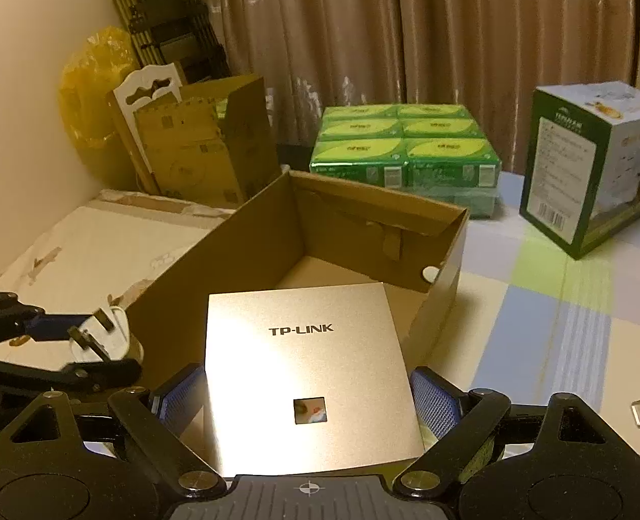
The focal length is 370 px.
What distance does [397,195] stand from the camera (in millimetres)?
368

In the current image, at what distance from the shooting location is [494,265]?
45.4cm

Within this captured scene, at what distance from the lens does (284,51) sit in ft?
5.044

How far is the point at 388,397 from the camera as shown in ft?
0.429

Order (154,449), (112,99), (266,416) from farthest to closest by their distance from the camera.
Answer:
(112,99) > (266,416) > (154,449)

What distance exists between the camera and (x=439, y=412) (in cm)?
10.6

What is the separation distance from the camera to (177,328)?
347 mm

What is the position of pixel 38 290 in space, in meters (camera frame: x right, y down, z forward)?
(-0.949, 0.089, 1.027)

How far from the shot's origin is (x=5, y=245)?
3.718 feet

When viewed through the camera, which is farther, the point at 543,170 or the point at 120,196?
the point at 120,196

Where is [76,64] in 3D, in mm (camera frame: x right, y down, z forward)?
(-904, -756, 1079)

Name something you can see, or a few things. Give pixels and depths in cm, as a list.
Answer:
- flat gold TP-LINK panel (304,365): 13.9 cm
- plug (112,337): 21.5 cm

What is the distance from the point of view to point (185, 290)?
34.6 cm

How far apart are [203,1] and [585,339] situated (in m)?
2.045

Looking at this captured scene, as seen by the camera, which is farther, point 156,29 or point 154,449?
point 156,29

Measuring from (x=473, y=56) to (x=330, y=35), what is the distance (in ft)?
1.939

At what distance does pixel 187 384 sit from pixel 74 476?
0.069m

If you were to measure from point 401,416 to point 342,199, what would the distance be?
0.312 meters
